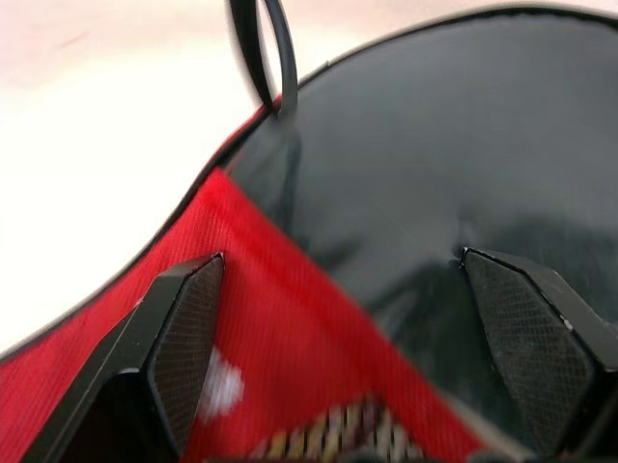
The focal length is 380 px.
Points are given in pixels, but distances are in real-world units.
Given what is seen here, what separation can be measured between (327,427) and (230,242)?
0.052 m

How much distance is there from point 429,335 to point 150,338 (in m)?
0.066

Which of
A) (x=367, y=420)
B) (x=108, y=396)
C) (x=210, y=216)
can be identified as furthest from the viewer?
(x=210, y=216)

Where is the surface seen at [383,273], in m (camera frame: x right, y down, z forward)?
(0.022, 0.011, 0.103)

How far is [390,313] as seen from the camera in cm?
9.8

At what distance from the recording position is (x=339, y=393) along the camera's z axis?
8.6 cm

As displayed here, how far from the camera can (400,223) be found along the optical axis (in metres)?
0.109

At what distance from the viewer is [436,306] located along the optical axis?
98 millimetres

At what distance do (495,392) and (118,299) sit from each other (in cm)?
10.0

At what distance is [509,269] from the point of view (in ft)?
0.264

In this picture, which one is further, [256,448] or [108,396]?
[256,448]

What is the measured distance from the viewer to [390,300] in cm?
10.0

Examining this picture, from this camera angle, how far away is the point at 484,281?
0.091 meters

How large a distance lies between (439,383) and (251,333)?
0.047 metres

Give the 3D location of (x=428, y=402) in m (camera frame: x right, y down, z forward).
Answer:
(0.027, 0.038, 0.083)

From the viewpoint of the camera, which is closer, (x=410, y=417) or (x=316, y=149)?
(x=410, y=417)

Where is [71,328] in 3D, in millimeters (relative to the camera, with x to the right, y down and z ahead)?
(-60, 25, 98)

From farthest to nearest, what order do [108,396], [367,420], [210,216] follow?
[210,216] → [367,420] → [108,396]

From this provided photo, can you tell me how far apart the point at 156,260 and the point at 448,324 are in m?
0.082

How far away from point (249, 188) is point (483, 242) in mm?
67

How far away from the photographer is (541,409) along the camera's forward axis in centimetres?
6.9

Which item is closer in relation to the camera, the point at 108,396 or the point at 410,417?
the point at 108,396

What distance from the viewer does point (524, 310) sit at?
0.075m
